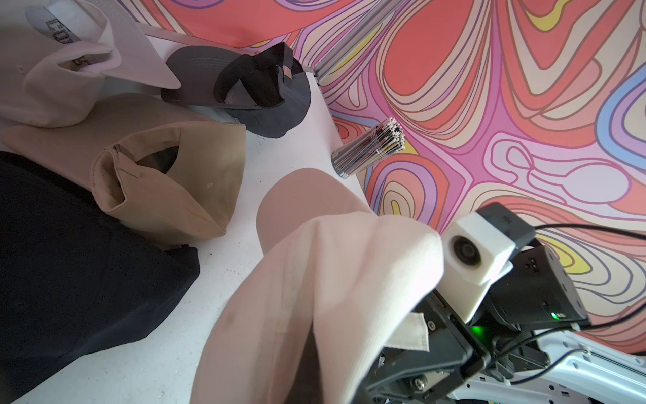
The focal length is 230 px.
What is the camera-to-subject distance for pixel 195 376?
85 millimetres

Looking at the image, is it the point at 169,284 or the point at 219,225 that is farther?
the point at 219,225

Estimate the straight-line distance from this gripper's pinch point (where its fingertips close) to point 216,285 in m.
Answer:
0.292

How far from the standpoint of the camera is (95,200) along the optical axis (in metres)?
0.179

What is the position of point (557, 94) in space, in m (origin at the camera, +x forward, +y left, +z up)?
(0.485, -0.501, 0.210)

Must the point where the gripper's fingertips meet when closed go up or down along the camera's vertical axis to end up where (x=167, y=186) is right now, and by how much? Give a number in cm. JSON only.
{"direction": "up", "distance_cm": 6.2}

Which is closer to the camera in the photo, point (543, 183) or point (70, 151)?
point (70, 151)

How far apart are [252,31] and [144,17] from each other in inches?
7.96

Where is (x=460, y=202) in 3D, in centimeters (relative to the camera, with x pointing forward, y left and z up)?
(63.7, -38.3, -1.0)

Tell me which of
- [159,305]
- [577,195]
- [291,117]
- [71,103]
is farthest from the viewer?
[577,195]

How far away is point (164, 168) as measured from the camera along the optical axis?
0.295 meters

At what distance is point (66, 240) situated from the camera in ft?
0.539

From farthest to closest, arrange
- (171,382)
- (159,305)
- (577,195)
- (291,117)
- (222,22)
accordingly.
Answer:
(577,195) → (222,22) → (291,117) → (159,305) → (171,382)

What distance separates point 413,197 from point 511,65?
37.3cm

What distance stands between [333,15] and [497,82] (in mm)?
431

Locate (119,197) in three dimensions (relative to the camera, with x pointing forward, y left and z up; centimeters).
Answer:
(18.8, 17.0, 0.1)

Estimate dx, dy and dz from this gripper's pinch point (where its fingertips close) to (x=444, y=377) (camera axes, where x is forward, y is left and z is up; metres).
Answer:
(-0.015, -0.043, -0.009)

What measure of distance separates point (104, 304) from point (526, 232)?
30.2 cm

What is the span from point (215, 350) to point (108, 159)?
8.73 inches

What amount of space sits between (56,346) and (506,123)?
0.782 m

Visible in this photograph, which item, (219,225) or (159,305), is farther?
(219,225)

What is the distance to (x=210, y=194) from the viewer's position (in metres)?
0.330

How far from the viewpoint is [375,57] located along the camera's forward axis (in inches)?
26.66

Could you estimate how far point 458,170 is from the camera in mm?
623

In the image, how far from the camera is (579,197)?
501 mm

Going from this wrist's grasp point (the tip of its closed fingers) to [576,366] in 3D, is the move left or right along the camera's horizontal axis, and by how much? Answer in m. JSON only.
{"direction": "right", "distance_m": 0.303}

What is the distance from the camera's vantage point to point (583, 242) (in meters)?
0.516
